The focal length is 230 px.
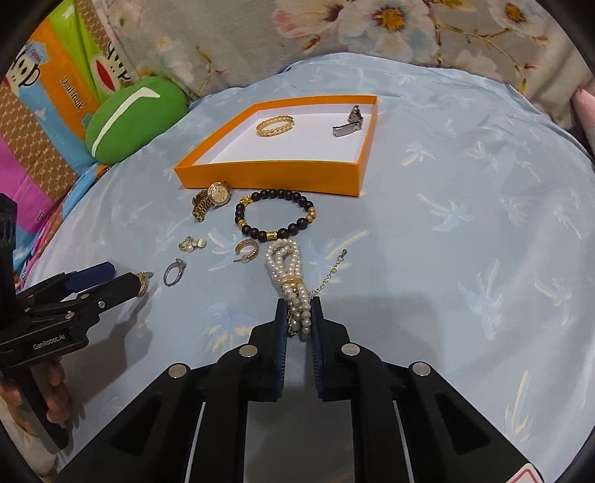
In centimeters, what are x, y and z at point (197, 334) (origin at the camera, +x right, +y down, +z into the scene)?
(-6.6, 5.5, 13.2)

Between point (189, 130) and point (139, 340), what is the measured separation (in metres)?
0.45

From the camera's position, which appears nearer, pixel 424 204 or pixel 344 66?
pixel 424 204

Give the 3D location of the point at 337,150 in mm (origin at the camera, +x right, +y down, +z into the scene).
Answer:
(42, -108, 233)

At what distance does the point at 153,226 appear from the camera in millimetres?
220

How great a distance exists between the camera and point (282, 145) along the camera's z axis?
26.6 centimetres

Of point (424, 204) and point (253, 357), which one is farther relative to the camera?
point (424, 204)

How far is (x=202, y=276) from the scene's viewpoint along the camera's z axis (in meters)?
0.16

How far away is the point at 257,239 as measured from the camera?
17.2 centimetres

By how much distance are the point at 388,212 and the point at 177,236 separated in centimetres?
18.7

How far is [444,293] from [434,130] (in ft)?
0.79

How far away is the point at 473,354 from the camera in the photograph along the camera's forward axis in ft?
0.29

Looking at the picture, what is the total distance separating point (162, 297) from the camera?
0.16m

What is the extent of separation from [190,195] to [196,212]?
57 mm

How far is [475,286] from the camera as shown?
0.362ft

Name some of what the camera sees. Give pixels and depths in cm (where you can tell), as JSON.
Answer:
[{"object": "orange box", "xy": [268, 178], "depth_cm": 19.6}, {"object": "pearl bracelet", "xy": [286, 268]}]

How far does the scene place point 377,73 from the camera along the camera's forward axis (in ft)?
1.07

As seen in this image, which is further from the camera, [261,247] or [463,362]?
[261,247]
